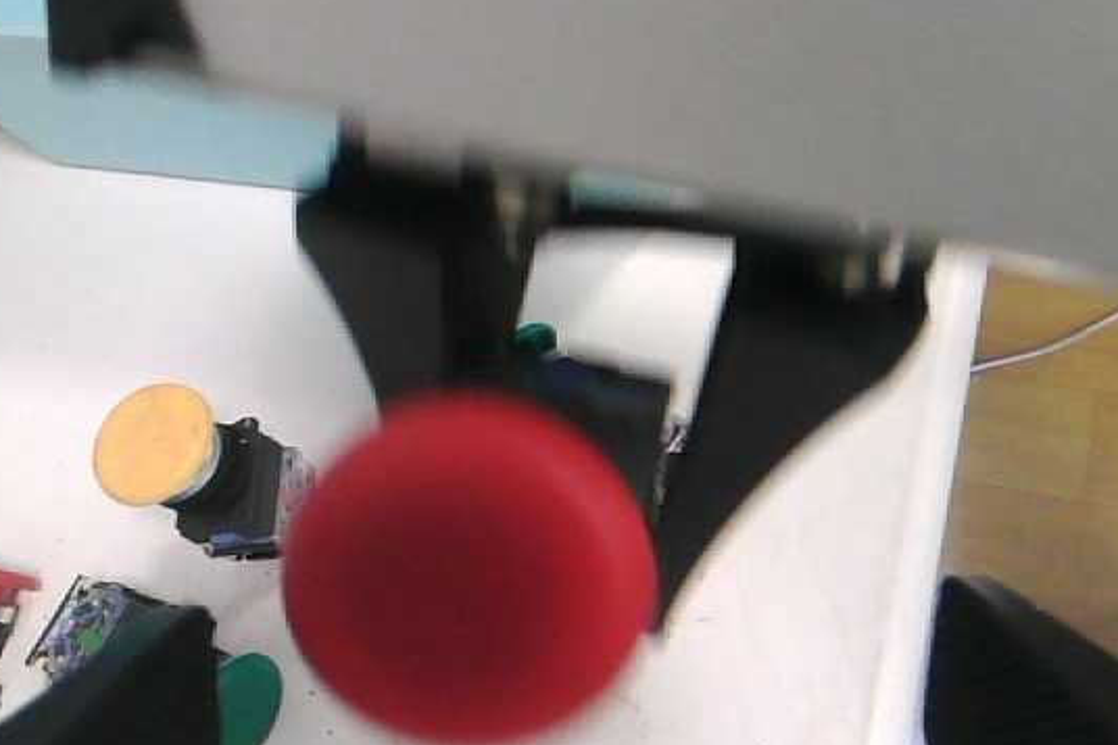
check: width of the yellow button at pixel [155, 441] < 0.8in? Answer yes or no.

No.

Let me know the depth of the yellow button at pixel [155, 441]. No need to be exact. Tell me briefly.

About 12in from the camera.

